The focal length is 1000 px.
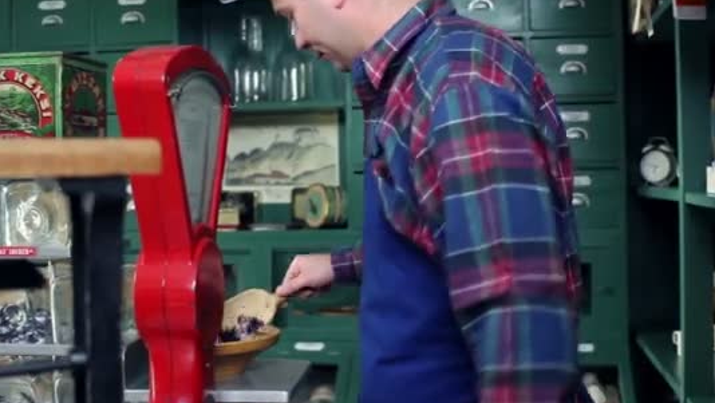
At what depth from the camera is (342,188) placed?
3.71 meters

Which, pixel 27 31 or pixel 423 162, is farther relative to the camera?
pixel 27 31

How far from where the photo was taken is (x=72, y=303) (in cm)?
72

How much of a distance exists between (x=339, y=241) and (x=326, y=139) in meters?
0.55

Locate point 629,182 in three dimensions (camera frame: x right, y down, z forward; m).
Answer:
(0.93, -0.06, 3.43)

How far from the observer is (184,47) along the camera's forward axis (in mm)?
1445

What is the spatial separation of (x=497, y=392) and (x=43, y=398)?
160cm

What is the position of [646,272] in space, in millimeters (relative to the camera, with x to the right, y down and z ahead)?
(998, 245, 3468)

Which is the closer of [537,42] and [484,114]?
[484,114]

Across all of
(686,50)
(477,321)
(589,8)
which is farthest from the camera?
(589,8)

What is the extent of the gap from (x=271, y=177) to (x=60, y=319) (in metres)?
1.64

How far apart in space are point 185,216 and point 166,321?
158 millimetres

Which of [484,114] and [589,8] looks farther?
[589,8]

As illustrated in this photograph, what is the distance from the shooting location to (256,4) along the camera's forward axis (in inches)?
154

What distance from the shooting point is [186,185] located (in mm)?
1471

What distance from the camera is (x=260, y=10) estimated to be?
3914mm

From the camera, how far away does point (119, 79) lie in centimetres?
134

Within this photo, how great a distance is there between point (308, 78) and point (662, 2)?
159 centimetres

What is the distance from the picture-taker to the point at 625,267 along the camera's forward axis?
11.1 ft

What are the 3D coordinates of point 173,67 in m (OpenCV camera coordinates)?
(-0.25, -0.18, 1.37)

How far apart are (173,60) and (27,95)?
2.77 ft

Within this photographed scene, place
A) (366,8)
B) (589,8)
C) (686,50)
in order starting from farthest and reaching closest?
(589,8), (686,50), (366,8)

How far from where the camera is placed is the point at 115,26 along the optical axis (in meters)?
3.67
